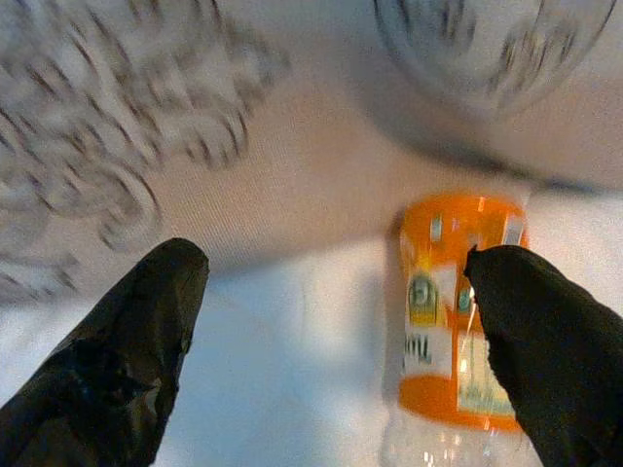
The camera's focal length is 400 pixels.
The depth of the point at [563, 211] exceeds that of the orange label at pixel [457, 311] by 3.5 inches.
A string stretched from the orange label at pixel [457, 311] to the point at [109, 298] would measure 5.8 inches.
The z-distance from the camera to the point at [574, 47] is 6.8 inches.
As far as I can tell, the point at [250, 282] is 8.3 inches from the camera.
As far as I can tell, the point at [467, 363] is 6.8 inches from the camera.
